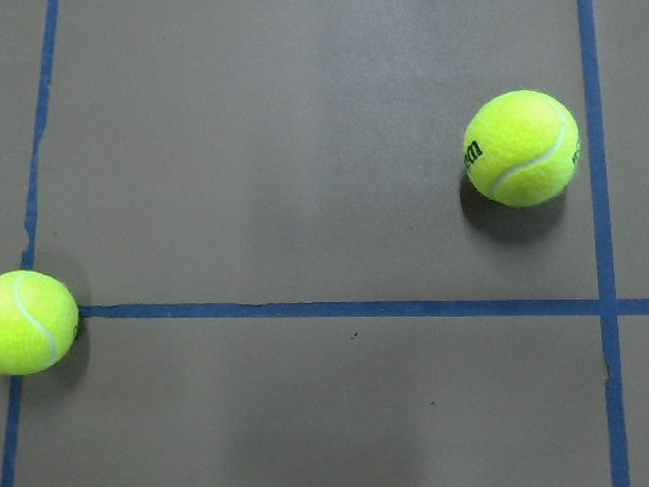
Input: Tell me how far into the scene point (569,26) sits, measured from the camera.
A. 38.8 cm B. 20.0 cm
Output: A. 38.8 cm
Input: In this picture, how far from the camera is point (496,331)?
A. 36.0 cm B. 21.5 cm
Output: A. 36.0 cm
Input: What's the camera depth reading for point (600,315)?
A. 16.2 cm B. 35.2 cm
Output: B. 35.2 cm
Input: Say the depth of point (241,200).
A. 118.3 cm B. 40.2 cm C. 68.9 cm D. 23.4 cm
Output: B. 40.2 cm
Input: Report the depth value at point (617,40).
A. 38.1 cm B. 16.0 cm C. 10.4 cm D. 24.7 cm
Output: A. 38.1 cm
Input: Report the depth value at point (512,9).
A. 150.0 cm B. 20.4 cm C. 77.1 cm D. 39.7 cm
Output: D. 39.7 cm
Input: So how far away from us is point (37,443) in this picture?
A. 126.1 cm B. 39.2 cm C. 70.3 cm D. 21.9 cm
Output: B. 39.2 cm
